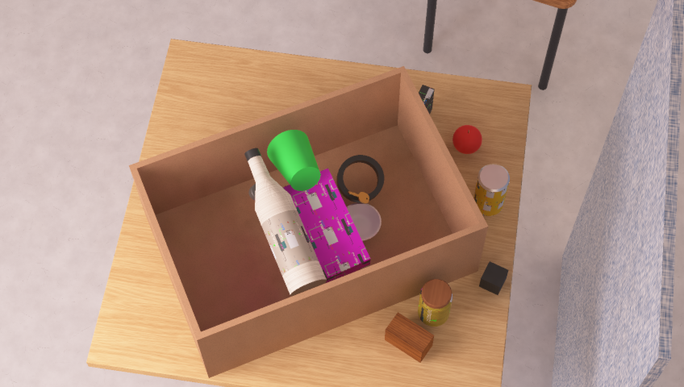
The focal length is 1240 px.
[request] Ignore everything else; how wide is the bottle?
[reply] ~0.07 meters
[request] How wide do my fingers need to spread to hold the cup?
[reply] ~0.08 meters
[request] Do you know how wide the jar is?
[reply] ~0.06 meters
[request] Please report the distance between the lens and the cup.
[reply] ~2.46 meters
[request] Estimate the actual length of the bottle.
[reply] ~0.31 meters
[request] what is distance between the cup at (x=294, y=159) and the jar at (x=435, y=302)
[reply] ~0.40 meters
